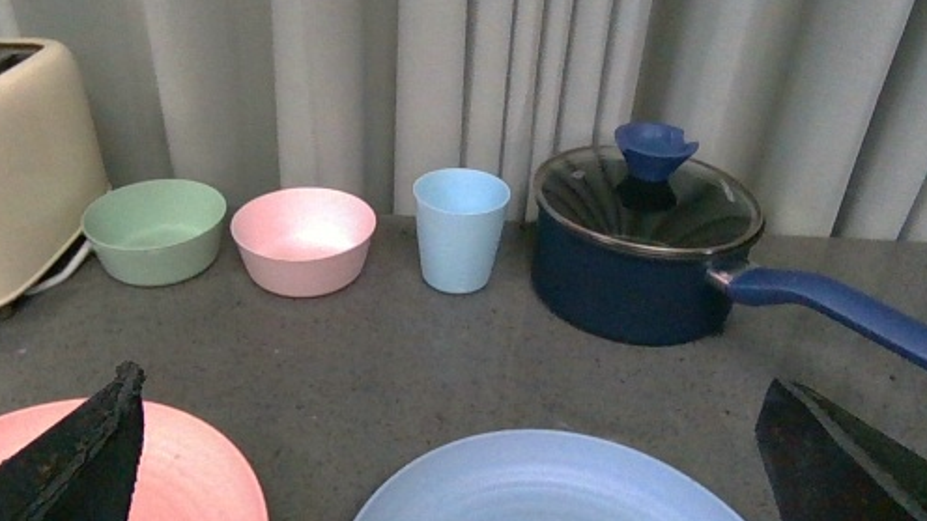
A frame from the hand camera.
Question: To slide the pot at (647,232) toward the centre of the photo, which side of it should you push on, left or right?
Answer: right

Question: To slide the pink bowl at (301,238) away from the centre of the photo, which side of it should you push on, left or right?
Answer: right

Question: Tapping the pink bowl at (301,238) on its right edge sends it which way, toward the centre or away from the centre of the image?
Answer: away from the centre

